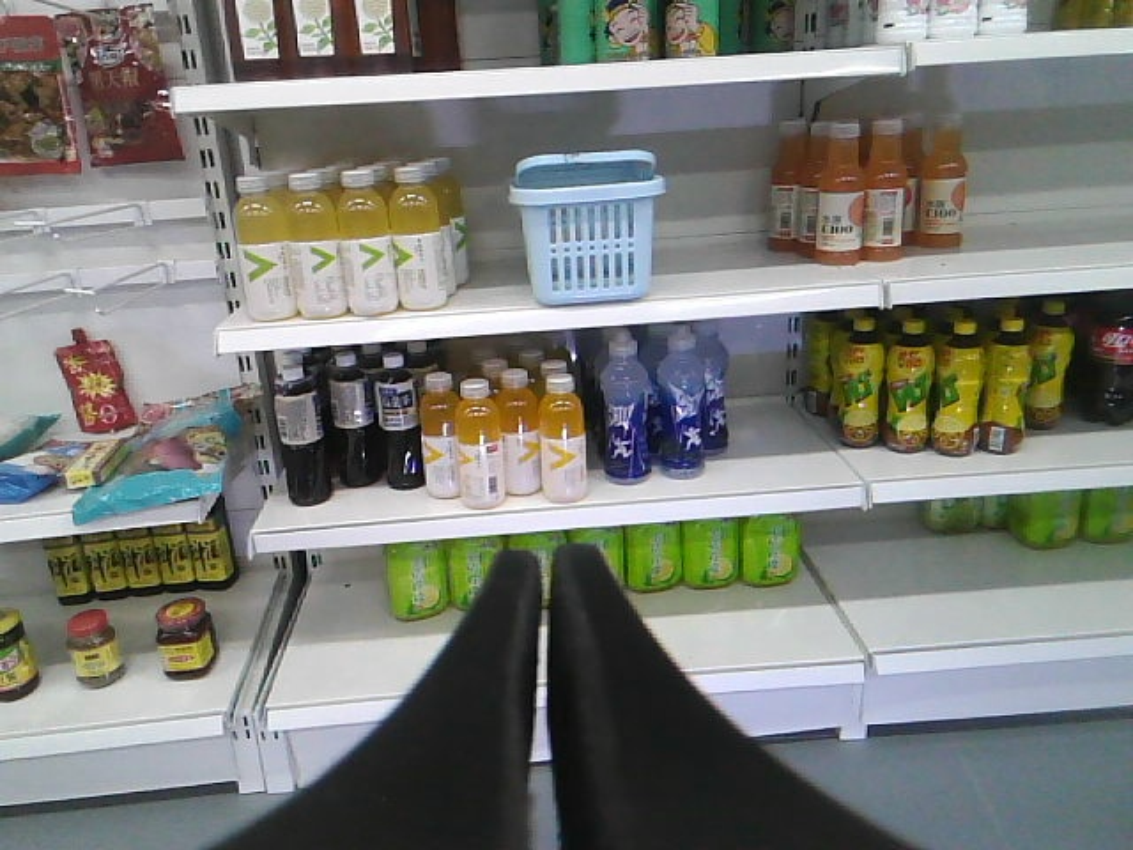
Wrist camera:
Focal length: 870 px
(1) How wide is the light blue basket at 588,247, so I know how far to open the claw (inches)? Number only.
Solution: 6.7
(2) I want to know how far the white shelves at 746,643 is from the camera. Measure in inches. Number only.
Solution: 53.4
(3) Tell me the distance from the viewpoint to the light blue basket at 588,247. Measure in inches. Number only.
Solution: 44.0
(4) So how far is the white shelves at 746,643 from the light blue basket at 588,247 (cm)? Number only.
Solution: 67.1
